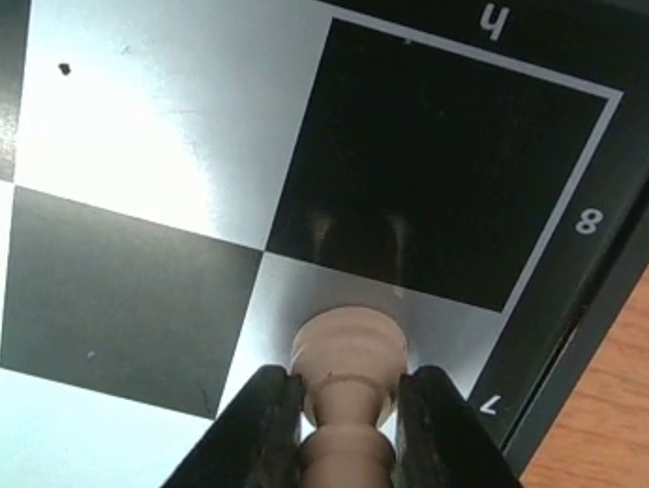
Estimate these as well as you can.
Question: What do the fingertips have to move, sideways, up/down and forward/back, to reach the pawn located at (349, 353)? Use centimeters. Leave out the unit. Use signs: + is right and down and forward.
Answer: -0.1, -0.9, +0.0

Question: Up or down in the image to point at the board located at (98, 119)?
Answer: up

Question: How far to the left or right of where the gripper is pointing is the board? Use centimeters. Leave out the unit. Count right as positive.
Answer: -3.0

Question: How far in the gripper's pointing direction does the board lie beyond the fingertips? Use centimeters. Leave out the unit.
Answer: 0.6

